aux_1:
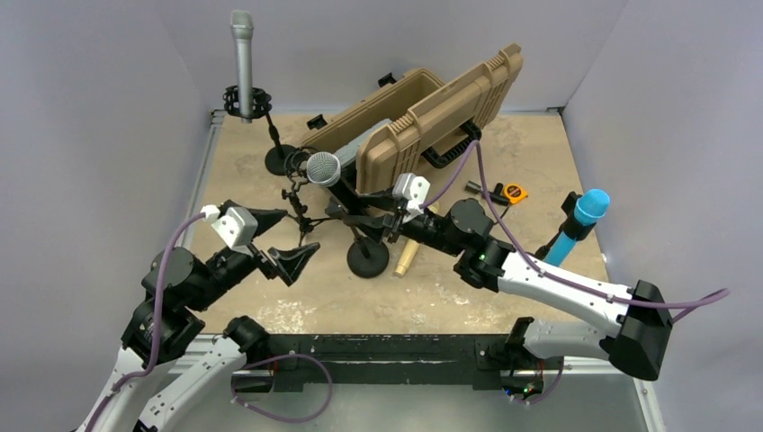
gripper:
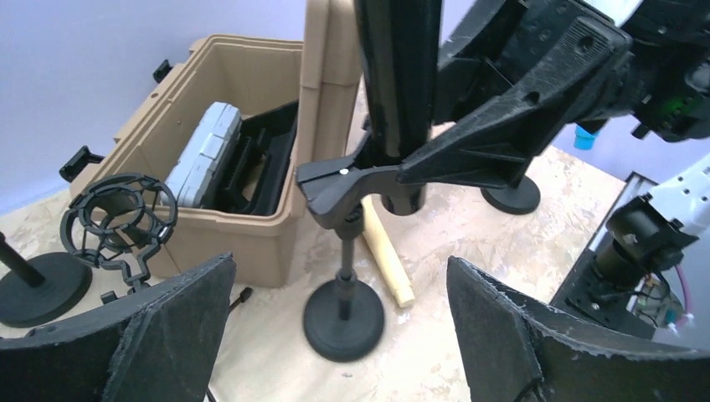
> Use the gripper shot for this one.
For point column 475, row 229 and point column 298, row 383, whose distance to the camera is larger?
Point column 475, row 229 is deeper.
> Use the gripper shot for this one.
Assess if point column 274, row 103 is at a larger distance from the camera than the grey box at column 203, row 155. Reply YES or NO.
YES.
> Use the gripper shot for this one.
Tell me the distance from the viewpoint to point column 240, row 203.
That's 53 cm.
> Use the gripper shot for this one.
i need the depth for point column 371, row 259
56 cm, roughly.
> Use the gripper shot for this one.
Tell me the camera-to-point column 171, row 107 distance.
I'd say 53 cm.
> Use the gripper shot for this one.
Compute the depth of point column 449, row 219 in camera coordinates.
Point column 449, row 219 sits about 63 cm away.
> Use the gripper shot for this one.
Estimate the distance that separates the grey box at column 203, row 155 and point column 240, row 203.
Close to 9 cm.
